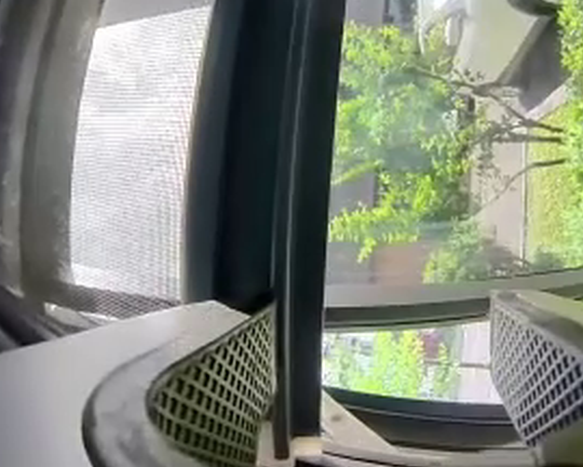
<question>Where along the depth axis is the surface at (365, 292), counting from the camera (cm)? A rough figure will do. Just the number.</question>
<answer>28</answer>
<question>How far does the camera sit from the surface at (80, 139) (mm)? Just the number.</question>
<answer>286</answer>
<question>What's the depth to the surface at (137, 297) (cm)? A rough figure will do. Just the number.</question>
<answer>28</answer>
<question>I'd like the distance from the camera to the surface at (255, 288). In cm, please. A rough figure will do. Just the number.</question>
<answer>13</answer>
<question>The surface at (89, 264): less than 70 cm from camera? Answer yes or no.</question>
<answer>yes</answer>
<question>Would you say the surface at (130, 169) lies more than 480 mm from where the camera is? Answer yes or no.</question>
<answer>no</answer>
